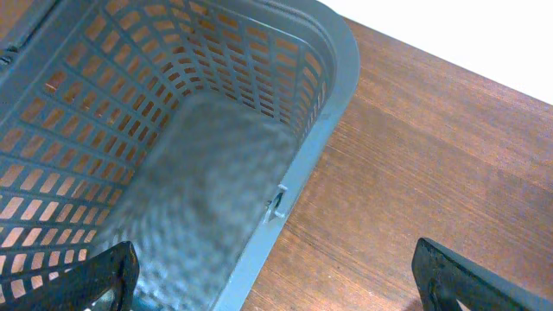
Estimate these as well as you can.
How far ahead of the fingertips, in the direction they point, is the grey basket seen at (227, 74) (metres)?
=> 0.359 metres
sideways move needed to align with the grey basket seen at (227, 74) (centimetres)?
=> 7.5 centimetres to the left
